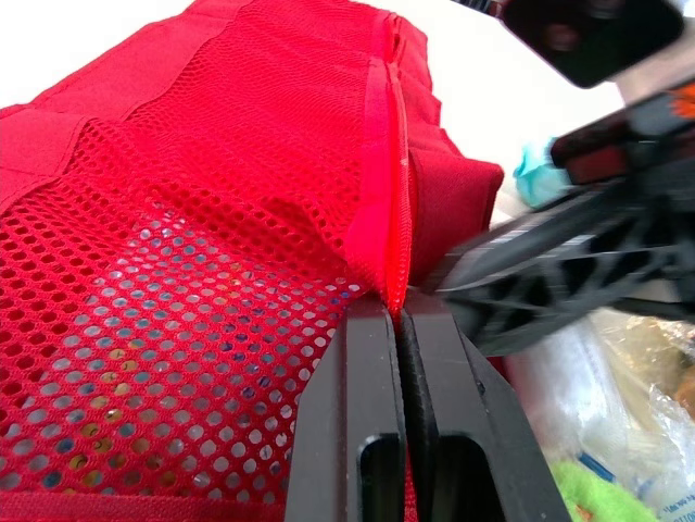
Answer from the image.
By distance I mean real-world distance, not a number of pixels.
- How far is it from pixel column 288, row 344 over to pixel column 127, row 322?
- That's roughly 3.8 centimetres.
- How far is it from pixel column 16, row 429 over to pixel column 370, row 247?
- That's roughly 8.0 centimetres.
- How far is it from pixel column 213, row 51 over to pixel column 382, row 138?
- That's roughly 11.3 centimetres.
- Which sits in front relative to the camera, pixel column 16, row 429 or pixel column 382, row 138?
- Closer: pixel column 16, row 429
